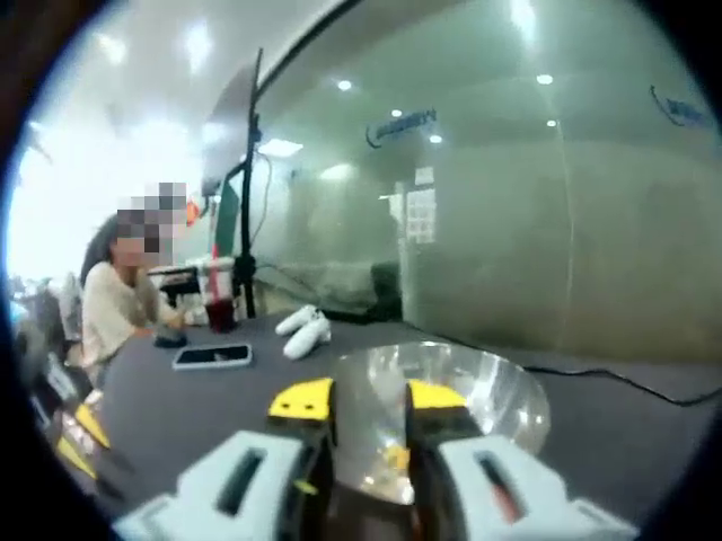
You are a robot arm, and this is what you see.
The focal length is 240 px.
straight-line distance the bowl located at (501, 389) to the red drink cup located at (220, 303) - 58.6 centimetres.
range to the bowl located at (501, 389) - 18.6 centimetres.
Distance (the surface at (372, 78), the surface at (220, 300)) - 78.3 centimetres.
farther object (the surface at (485, 225) | the surface at (284, 380)) - The surface at (485, 225).
